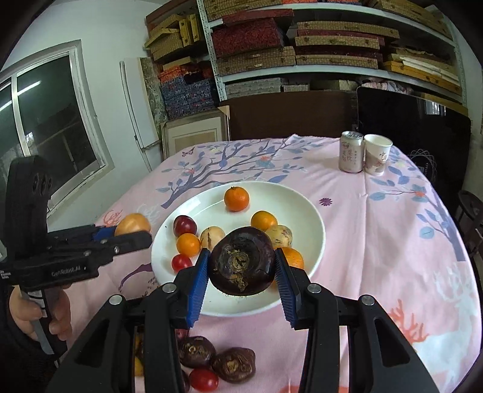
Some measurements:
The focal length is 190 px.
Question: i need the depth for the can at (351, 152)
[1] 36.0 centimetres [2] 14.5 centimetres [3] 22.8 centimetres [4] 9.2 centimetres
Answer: [1] 36.0 centimetres

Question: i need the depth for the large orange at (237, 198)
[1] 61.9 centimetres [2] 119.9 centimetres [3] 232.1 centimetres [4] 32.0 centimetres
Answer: [4] 32.0 centimetres

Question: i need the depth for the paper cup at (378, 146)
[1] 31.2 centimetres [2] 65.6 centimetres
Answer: [1] 31.2 centimetres

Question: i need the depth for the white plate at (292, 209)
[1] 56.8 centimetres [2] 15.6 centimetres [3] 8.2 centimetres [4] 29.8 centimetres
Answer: [4] 29.8 centimetres

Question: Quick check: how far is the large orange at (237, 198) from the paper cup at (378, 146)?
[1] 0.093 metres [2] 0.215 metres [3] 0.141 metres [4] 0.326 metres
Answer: [4] 0.326 metres

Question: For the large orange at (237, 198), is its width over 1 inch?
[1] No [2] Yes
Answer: [2] Yes

